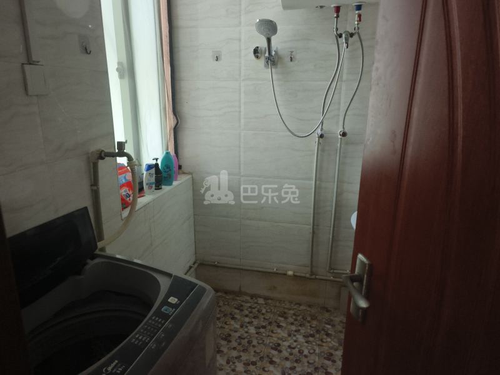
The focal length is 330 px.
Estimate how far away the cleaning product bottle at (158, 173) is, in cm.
194.0
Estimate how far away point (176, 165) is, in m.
2.12
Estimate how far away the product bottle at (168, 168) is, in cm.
201.8
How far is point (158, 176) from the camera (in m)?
1.91
